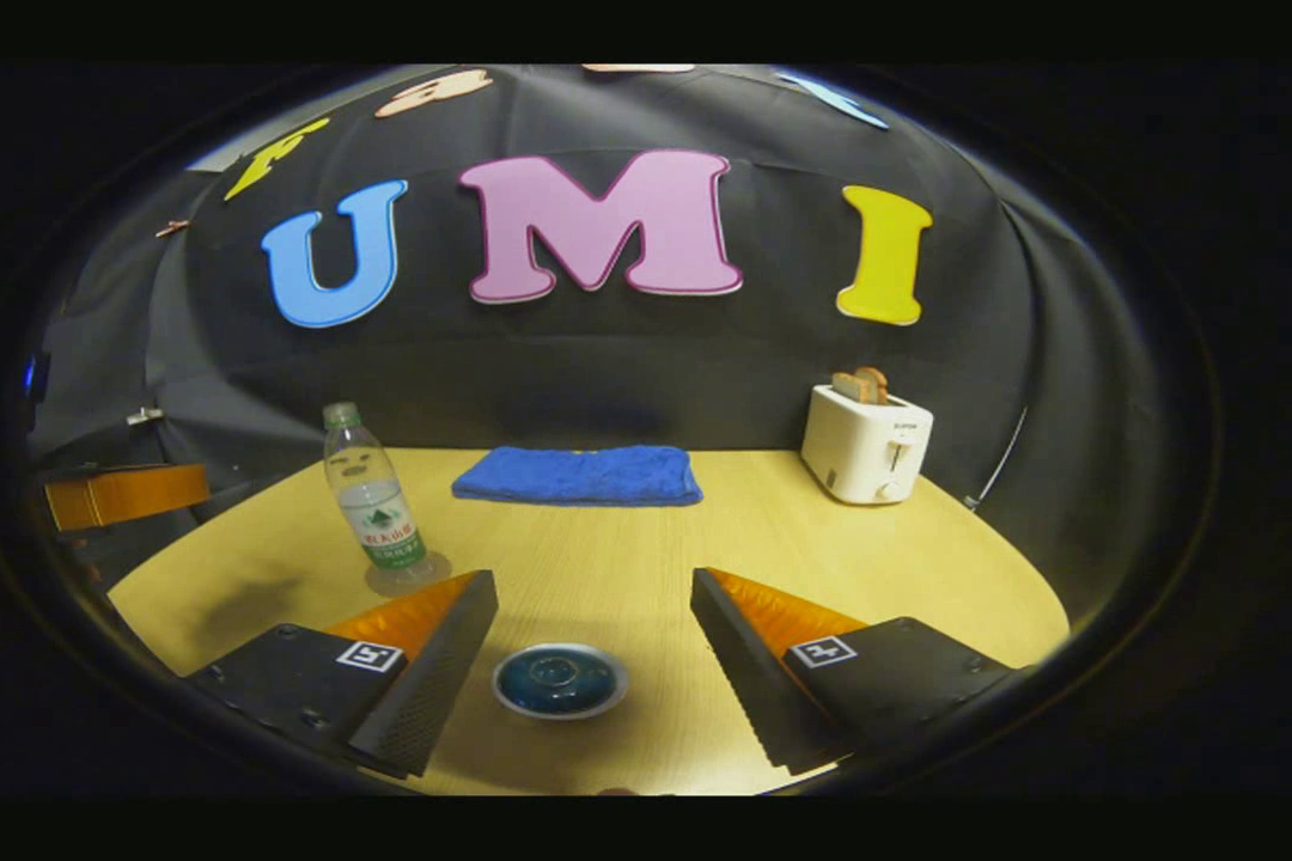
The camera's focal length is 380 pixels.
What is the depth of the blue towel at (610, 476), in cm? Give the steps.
Real size: about 37.4 cm
Endpoints: (461, 476), (693, 476)
Size in pixels = 693 - 461 = 232 px
Distance = focal length * real size / size in pixels = 380 * 37.4 / 232 = 61.3 cm
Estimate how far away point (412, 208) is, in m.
0.501
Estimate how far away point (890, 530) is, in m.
0.384
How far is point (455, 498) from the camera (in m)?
0.579
